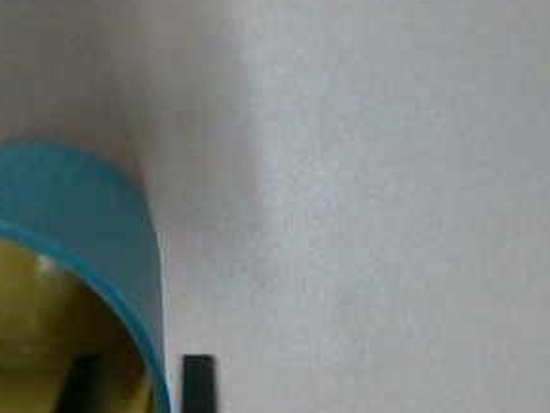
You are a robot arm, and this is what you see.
Estimate the camera's range to the spot at [330, 322]. [cm]
The spot at [330, 322] sits about 24.0 cm away.

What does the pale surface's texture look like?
It looks mostly plain with a fine, slightly grainy texture.

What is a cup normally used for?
A cup is normally used for holding drinks.

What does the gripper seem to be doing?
It seems to be positioned at the rim of a cup, perhaps to grasp it.

From this vantage point, how far off is the cup at pixel [46, 223], in cm?
Roughly 15.3 cm.

